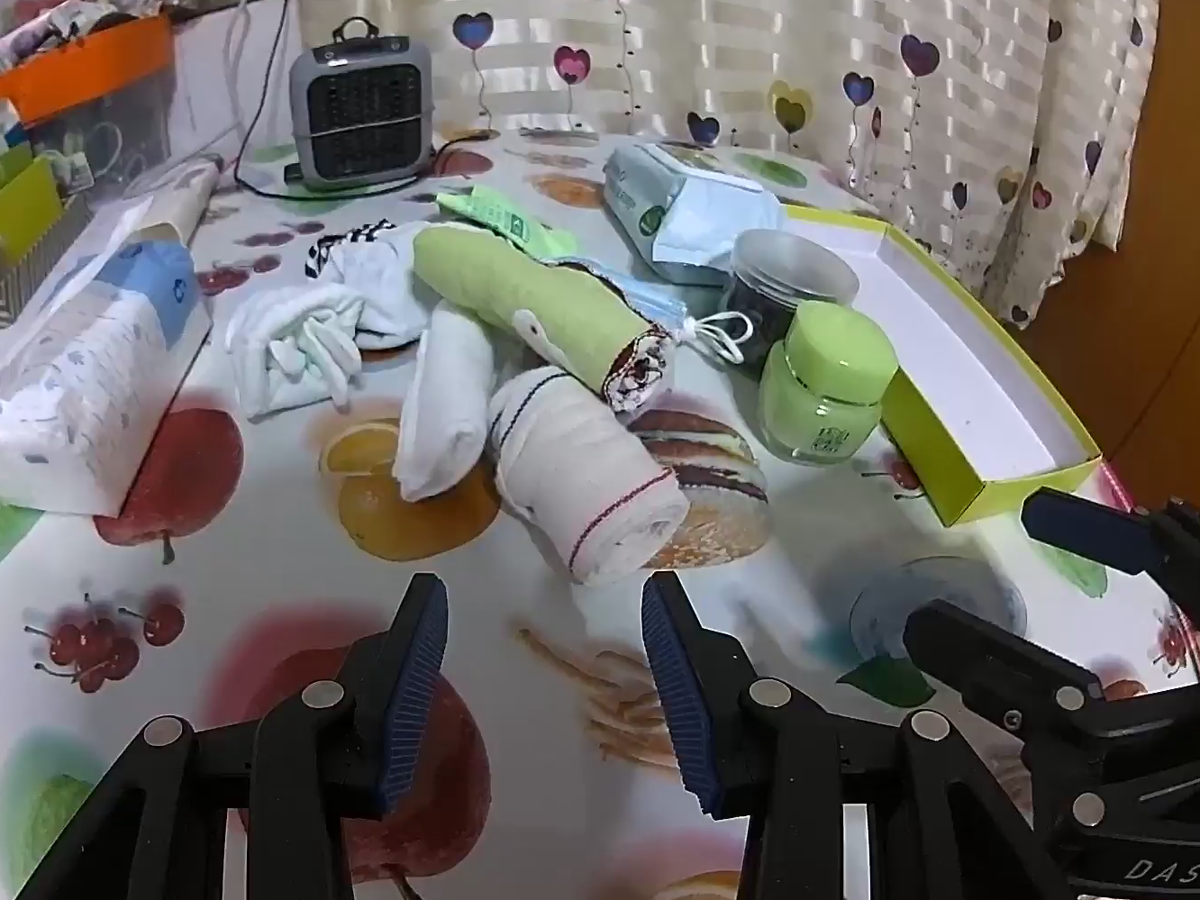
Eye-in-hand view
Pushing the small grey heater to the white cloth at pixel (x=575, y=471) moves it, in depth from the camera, closer
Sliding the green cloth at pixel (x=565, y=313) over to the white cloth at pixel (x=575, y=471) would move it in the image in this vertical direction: down.
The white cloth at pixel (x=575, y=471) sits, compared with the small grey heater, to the right in the photo.
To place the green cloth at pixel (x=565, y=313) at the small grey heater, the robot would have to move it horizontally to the left in the image.
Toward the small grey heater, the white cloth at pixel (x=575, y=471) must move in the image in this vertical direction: up.
